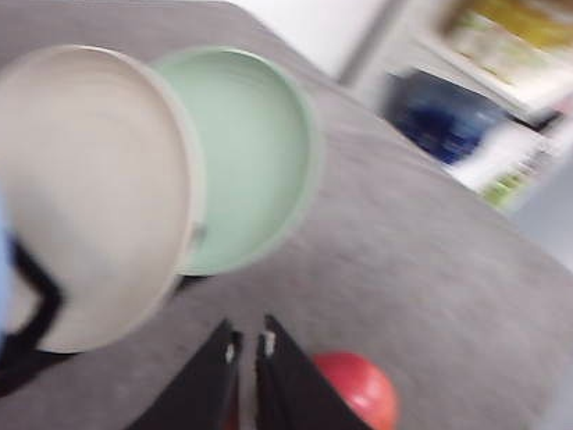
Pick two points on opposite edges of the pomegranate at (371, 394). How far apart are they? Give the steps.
True size ≈ 6.6 cm
Edge pixels: (335, 352), (395, 423)
Size in the image = √((395 − 335)² + (423 − 352)²) = 93 px
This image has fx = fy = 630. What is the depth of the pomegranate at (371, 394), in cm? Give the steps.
Distance = focal length × true size ÷ size in the image = 630 × 6.6 ÷ 93 = 44.7 cm
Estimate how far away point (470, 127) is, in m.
1.840
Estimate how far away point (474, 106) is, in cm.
182.3
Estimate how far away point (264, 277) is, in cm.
61.9
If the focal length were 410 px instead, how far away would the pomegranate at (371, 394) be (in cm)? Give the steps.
Distance = focal length × true size ÷ size in the image = 410 × 6.6 ÷ 93 = 29.1 cm
